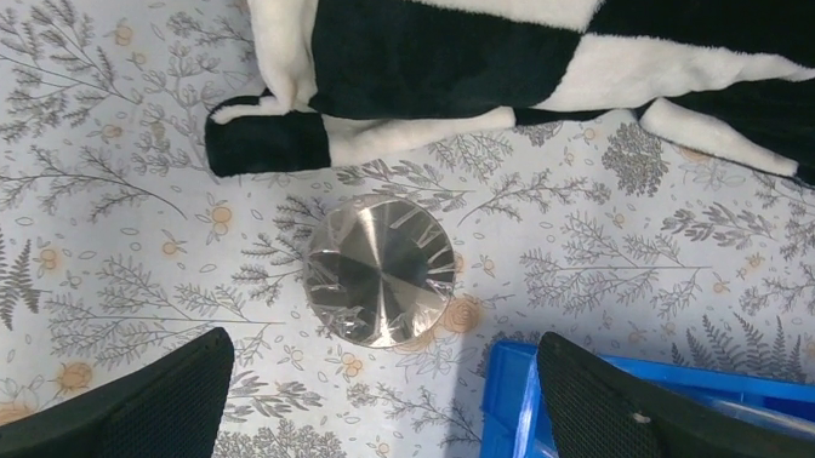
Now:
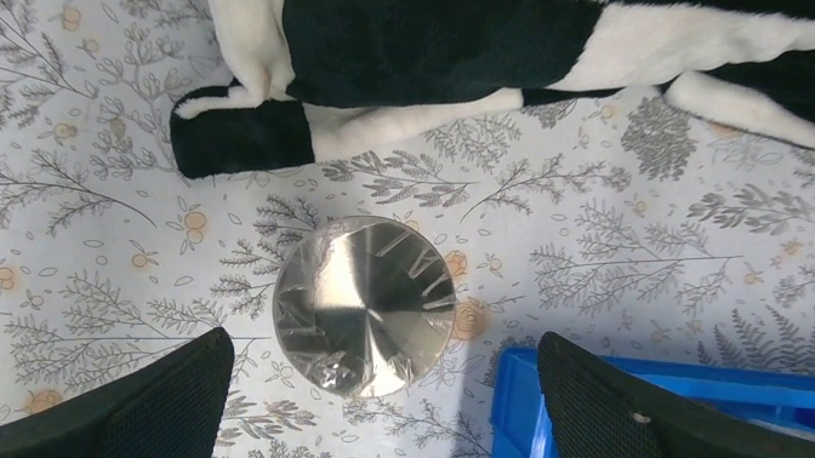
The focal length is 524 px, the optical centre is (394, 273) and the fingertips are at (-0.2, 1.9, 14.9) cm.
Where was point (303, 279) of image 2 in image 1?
[330, 243]
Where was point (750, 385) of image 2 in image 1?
[713, 373]
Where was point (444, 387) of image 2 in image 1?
[440, 375]
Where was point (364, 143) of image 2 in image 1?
[375, 151]
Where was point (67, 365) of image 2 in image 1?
[98, 340]
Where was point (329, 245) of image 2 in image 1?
[354, 215]
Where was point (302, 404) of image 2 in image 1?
[310, 385]
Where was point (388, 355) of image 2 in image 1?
[396, 312]
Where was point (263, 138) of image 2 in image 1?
[286, 143]
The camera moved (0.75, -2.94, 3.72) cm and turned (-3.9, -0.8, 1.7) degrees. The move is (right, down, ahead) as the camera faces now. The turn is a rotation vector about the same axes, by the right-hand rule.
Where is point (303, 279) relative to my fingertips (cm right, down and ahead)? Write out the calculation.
Match in image 1: (330, 243)
Lens distortion: small
With the camera's turn undone = (330, 243) rotated by (3.9, 0.8, -1.7) degrees = (336, 209)
Parallax in y = 209 − 279 = -70 px
Pixels from centre = 209 − 273 = -64 px
Depth = (focal length × move down − pixels from centre × move ahead) / parallax = (524 × (-2.94) − (-64) × 3.72) / (-70) = (-1540.56 − (-238.08)) / (-70) = -1302.48 / (-70) = 18.6 cm
Right of the camera = (x − centre x) × depth / focal length = (303 − 394) × 18.6 / 524 = -3.2 cm
Down from the camera = (y − centre y) × depth / focal length = (279 − 273) × 18.6 / 524 = 0.2 cm
From the fingertips = (right, down, depth) − fingertips = (-3.2, 0.2, 18.6) − (-0.2, 1.9, 14.9) = (-3.0, -1.7, 3.7) cm
Would the fingertips close on that exact spot? no
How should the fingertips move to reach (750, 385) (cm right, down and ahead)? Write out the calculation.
Match in image 1: (713, 373)
Lens distortion: small
With the camera's turn undone = (713, 373) rotated by (3.9, 0.8, -1.7) degrees = (722, 328)
Parallax in y = 328 − 385 = -57 px
Pixels from centre = 328 − 273 = 55 px
Depth = (focal length × move down − pixels from centre × move ahead) / parallax = (524 × (-2.94) − 55 × 3.72) / (-57) = (-1540.56 − 204.6) / (-57) = -1745.16 / (-57) = 30.6 cm
Right of the camera ≈ 21.1 cm
Down from the camera ≈ 6.7 cm
From the fingertips = (right, down, depth) − fingertips = (21.1, 6.7, 30.6) − (-0.2, 1.9, 14.9) = (21.3, 4.8, 15.7) cm
Would the fingertips close on that exact spot? no
